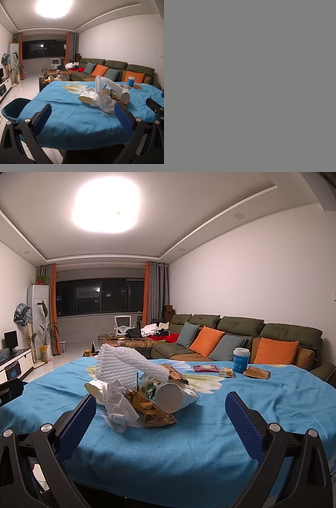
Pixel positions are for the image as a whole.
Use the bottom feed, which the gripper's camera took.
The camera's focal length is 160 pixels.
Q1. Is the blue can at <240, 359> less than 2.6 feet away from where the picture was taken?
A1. Yes

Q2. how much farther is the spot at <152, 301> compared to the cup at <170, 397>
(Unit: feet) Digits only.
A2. 11.9

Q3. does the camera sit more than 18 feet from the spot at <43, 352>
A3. No

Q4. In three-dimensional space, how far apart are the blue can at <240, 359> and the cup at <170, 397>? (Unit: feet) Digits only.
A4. 1.0

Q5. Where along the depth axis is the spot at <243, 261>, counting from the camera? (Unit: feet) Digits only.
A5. 6.0

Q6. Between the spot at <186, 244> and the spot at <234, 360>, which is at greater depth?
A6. spot at <186, 244>

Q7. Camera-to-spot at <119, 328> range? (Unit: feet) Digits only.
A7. 12.7

